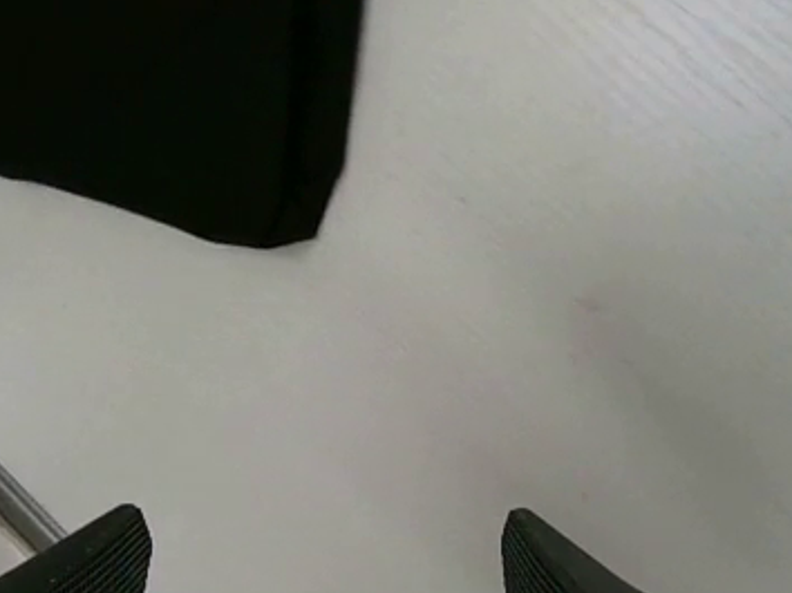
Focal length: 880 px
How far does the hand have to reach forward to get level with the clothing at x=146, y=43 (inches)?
10.5 inches.
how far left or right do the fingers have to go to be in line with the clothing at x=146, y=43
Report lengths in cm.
Left 8.3 centimeters.
